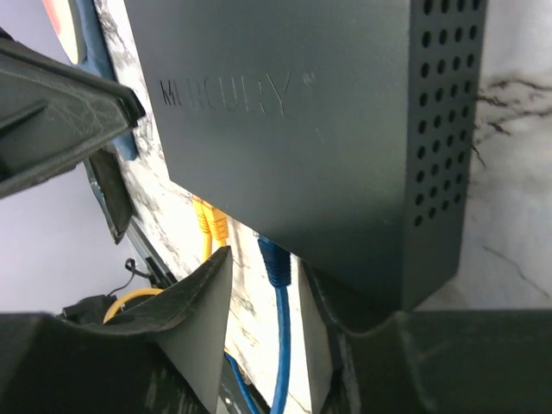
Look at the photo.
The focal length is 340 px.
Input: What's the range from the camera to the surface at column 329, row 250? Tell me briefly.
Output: Somewhere near 92 mm.
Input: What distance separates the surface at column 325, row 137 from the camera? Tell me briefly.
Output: Looks like 79 mm.
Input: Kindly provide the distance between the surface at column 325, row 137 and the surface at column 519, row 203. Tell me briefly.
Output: About 45 mm, straight-line.
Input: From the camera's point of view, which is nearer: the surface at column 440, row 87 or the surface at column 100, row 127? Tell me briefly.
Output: The surface at column 440, row 87 is closest.
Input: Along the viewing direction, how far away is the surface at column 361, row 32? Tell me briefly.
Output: It's 62 mm away.
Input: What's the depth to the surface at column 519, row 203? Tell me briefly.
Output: The camera is 72 mm from the surface at column 519, row 203.
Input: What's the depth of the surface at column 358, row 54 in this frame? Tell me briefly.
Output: Looks like 64 mm.
